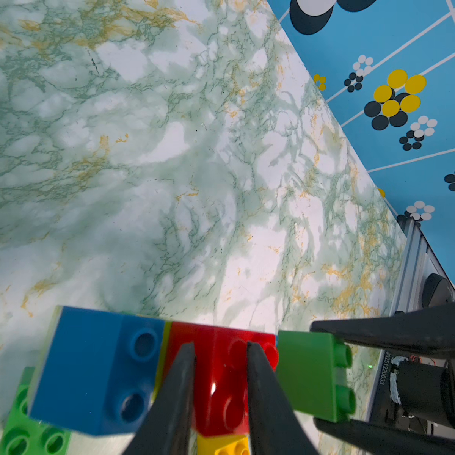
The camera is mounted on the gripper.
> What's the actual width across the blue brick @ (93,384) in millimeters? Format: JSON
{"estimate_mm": 40}
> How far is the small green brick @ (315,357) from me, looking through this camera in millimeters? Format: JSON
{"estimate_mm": 117}
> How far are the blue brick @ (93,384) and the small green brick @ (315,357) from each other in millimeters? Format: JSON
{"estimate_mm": 93}
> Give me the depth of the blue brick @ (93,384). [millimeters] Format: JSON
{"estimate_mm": 80}
